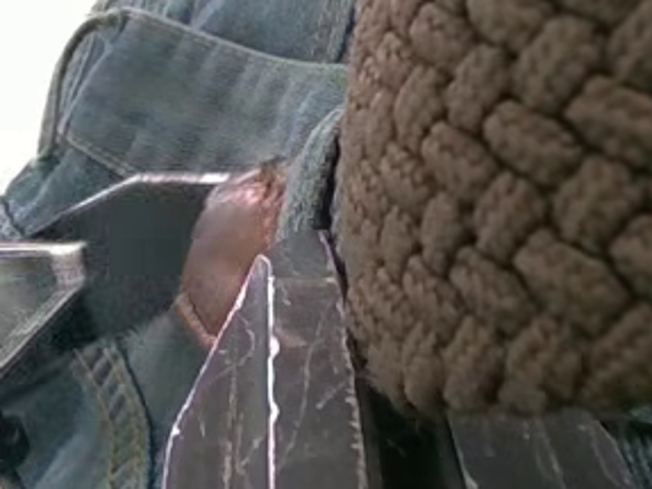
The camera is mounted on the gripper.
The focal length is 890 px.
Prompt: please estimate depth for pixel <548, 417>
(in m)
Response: approximately 0.068 meters

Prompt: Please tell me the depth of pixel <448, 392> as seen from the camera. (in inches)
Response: approximately 2.6 inches

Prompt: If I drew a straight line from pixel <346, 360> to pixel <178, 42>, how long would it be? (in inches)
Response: approximately 8.1 inches

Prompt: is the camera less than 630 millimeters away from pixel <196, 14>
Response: yep

